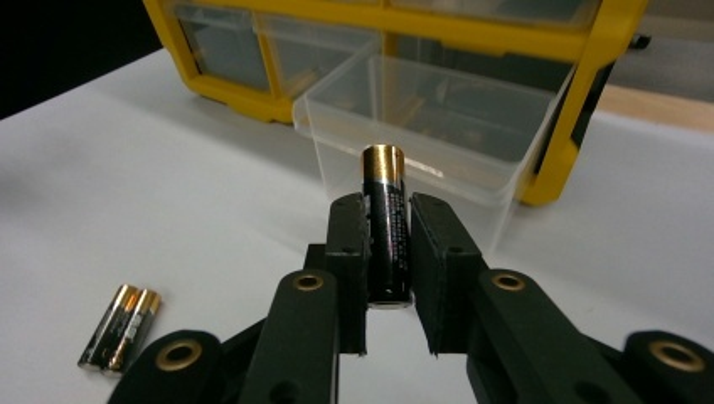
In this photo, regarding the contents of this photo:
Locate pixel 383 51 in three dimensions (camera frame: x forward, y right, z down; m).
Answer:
(0.247, 0.018, -0.101)

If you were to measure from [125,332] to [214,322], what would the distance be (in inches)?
1.93

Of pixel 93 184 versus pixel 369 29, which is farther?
pixel 93 184

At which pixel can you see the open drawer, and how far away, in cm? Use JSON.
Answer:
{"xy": [438, 127], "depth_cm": 23.9}

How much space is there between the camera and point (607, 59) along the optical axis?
176 millimetres

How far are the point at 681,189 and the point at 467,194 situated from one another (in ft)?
0.687

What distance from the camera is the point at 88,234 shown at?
11.02 inches

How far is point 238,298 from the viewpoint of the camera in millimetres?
229

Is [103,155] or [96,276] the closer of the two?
[96,276]

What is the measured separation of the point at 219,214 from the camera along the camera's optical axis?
0.283 meters

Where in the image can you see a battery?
[384,228]

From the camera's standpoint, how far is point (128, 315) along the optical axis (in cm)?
21.8

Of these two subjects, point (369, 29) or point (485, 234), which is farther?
point (369, 29)

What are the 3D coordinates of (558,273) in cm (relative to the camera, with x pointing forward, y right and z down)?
(22.3, 12.4, 4.4)

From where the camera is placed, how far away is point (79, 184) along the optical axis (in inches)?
12.81

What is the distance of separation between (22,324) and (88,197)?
0.117 m

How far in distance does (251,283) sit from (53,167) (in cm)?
26.2

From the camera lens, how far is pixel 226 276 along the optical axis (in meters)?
0.242

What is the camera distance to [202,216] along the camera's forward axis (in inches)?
11.17
